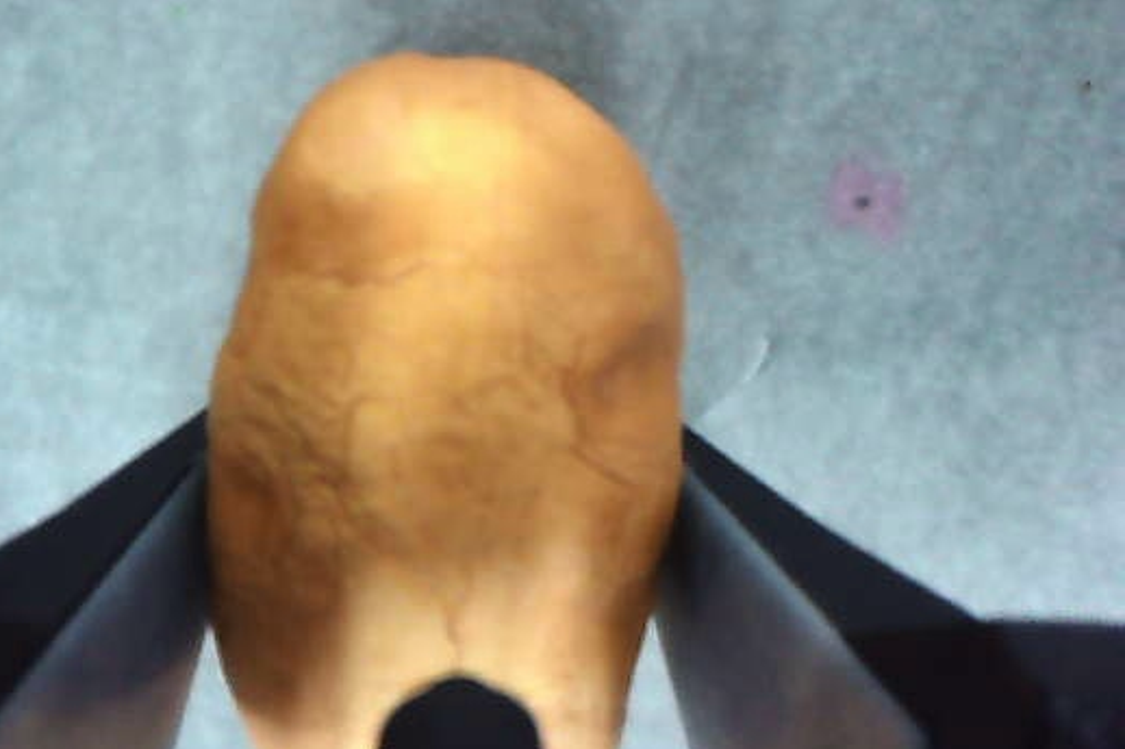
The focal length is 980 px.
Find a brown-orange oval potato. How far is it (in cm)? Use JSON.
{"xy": [446, 394], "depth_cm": 8.8}
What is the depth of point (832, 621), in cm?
8.2
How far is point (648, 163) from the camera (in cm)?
14.6
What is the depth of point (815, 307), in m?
0.15
